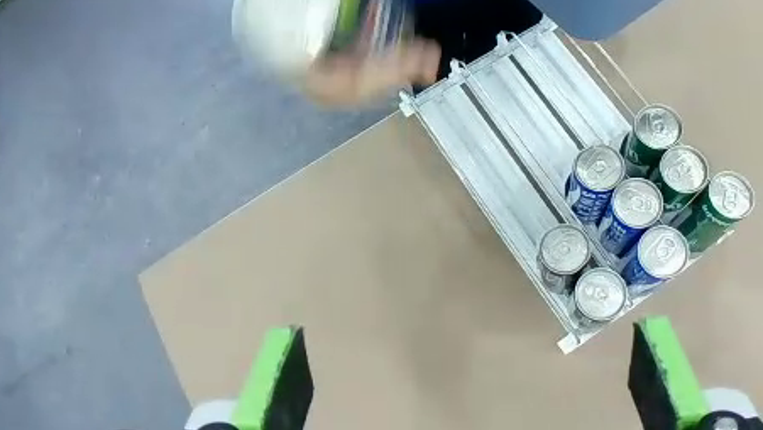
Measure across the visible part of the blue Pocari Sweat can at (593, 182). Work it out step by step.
Physical size ≈ 4.4 cm
Edge pixels: (572, 172), (611, 192)
Size in the image = sqrt((611 - 572)^2 + (192 - 172)^2) = 44 px
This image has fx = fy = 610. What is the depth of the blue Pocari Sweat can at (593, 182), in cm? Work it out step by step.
Depth = focal length * physical size / size in the image = 610 * 4.4 / 44 = 61.0 cm
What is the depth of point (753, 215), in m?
0.705
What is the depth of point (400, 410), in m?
0.656
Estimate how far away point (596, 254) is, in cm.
70.0
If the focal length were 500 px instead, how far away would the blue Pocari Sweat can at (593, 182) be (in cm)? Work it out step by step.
Depth = focal length * physical size / size in the image = 500 * 4.4 / 44 = 50.0 cm
